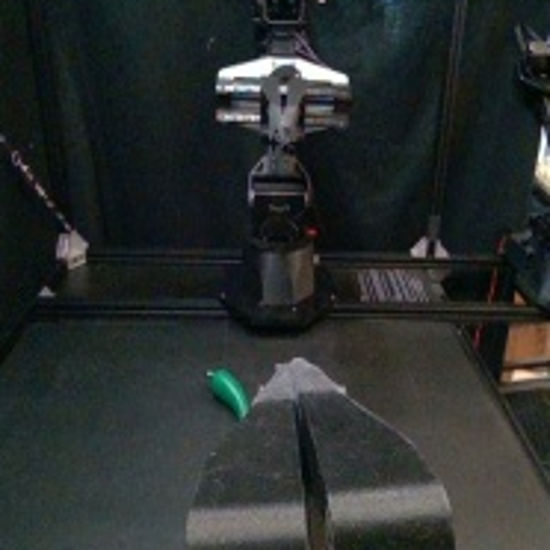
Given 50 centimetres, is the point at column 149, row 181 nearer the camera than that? no
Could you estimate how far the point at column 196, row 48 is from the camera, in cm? Its depth is about 84.4 centimetres.
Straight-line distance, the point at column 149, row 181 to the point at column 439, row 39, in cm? That's roughly 57.6 centimetres.
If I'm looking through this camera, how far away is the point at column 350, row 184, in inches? The depth is 35.4 inches.
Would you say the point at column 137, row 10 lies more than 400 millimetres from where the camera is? yes
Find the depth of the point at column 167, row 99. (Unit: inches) I'd say 34.2 inches.
